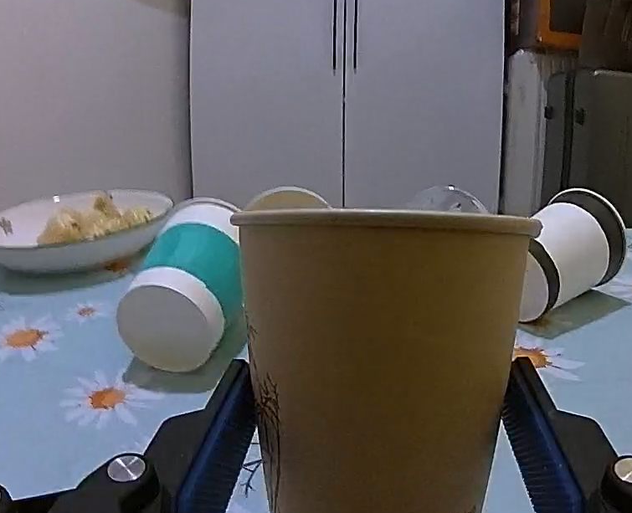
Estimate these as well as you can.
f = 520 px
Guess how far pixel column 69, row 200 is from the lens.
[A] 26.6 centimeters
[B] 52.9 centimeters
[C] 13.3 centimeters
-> [B] 52.9 centimeters
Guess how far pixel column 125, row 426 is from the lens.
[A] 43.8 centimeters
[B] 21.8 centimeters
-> [B] 21.8 centimeters
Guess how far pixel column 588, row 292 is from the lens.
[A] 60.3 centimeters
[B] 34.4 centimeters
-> [B] 34.4 centimeters
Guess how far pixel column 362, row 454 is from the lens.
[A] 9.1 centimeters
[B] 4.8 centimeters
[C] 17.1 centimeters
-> [A] 9.1 centimeters
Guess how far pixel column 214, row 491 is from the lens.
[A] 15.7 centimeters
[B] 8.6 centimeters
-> [B] 8.6 centimeters
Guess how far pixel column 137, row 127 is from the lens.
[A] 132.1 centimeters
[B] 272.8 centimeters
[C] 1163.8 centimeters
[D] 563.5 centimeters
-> [A] 132.1 centimeters
